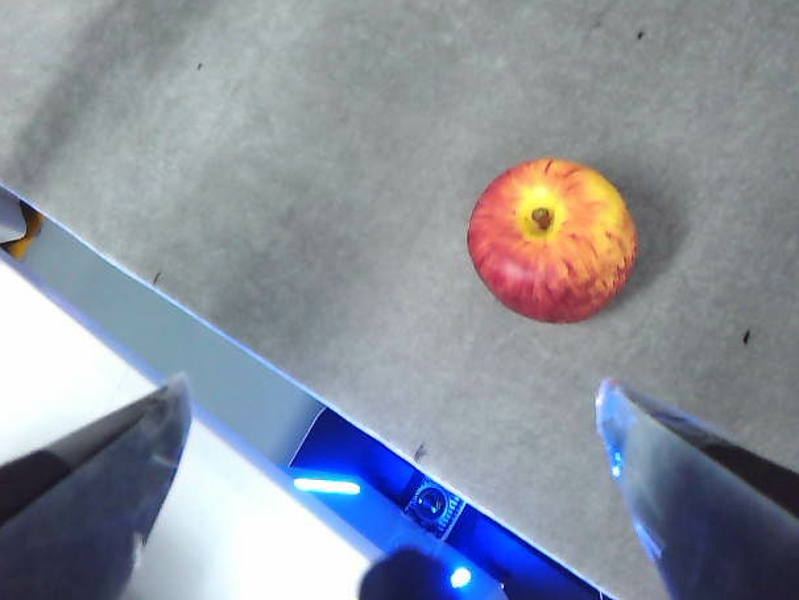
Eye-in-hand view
Q: Which way to the apple at column 551, row 240 from the tool tip, left or right?
A: Right.
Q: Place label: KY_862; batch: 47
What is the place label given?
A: KY_862
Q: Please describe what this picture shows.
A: A red and yellow apple sits on a grey surface between and beyond two open gripper fingers, with a white edge and bright blue lights at the bottom.
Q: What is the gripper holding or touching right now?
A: Nothing, it's empty.
Q: distance camera the apple at column 551, row 240
A: 24.7 centimetres.
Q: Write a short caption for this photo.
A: A robot gripper hovers open over a grey surface with a piece of fruit on it.
